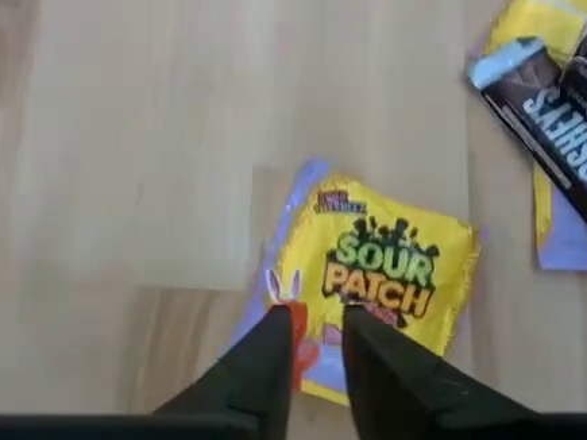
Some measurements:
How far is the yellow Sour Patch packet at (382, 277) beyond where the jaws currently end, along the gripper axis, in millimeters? 49 millimeters
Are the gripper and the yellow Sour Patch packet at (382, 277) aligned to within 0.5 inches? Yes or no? no
